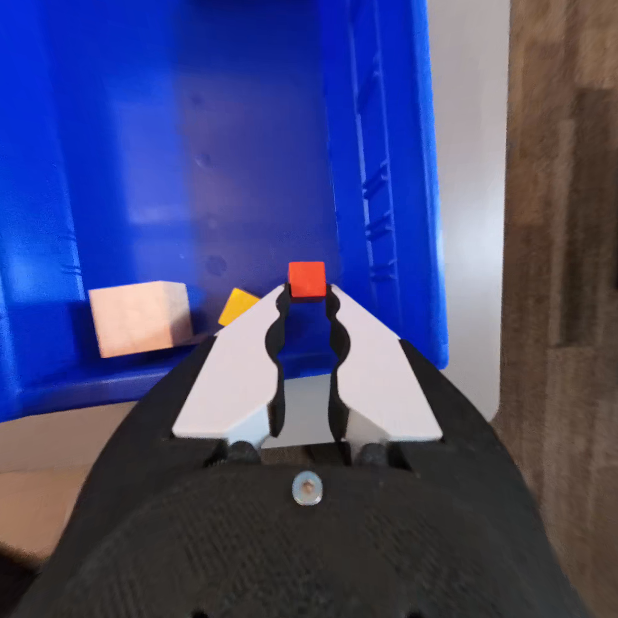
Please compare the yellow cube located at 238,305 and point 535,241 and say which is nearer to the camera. yellow cube located at 238,305
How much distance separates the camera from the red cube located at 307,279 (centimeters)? 13.9
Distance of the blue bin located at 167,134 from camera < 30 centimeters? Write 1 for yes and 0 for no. 1
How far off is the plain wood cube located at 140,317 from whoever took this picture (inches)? 5.8
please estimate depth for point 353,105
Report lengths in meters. 0.148
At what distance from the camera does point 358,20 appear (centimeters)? 13.2
